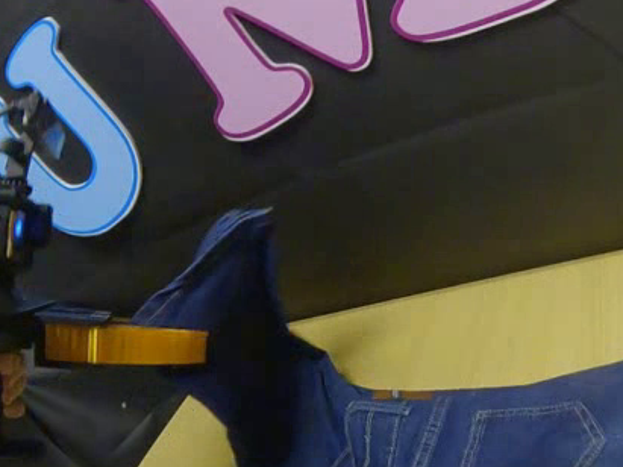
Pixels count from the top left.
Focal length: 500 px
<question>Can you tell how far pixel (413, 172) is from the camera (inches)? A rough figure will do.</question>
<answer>18 inches.</answer>
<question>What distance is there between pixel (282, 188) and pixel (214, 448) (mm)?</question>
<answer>407 millimetres.</answer>
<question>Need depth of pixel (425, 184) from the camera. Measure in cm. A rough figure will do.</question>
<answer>46 centimetres.</answer>
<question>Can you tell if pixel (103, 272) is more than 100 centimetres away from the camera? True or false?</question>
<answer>False.</answer>
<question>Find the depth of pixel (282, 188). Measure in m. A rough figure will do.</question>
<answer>0.52 metres.</answer>
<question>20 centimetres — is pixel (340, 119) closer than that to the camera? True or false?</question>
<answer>False.</answer>
